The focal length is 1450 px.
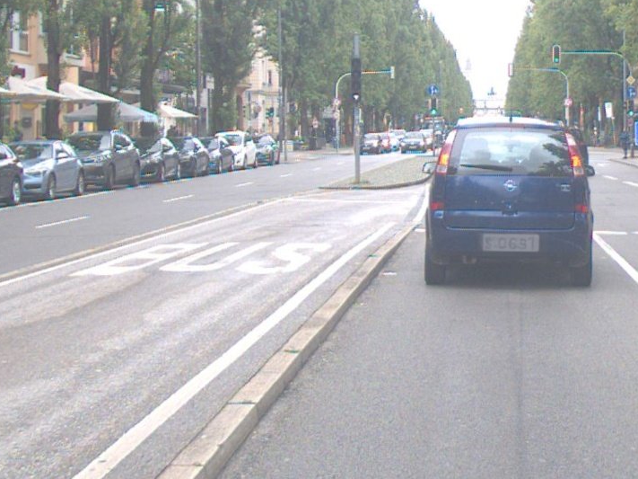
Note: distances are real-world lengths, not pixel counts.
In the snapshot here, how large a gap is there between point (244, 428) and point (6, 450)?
1072 mm

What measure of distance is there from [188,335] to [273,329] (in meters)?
0.61

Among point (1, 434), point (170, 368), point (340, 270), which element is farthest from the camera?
point (340, 270)

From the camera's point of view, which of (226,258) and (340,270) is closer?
(340,270)

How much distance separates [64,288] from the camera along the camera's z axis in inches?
538

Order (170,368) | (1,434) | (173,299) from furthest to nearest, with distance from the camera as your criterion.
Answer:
(173,299)
(170,368)
(1,434)

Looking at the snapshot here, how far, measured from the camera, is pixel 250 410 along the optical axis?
7.60 meters

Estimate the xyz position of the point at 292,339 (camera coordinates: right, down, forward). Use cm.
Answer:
(-17, 64, 996)

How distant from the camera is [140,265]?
50.8ft

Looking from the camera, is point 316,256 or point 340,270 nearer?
point 340,270

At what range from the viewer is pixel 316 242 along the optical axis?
61.6ft

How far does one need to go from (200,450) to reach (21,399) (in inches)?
62.8

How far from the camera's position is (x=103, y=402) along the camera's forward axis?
7.84m

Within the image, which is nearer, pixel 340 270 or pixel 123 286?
pixel 123 286

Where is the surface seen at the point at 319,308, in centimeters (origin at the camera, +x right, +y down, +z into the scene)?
(1, 52, 1163)

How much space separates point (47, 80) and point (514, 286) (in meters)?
47.0

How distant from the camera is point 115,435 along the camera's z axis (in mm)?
6975

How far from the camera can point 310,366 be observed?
9420 millimetres

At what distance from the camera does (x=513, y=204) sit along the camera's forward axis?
13529 millimetres

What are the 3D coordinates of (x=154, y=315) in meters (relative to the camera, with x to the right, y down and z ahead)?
(-1.22, 0.54, 11.34)

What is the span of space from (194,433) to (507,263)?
24.7 ft

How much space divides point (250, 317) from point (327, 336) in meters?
0.95

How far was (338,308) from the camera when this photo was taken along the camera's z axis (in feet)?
38.1
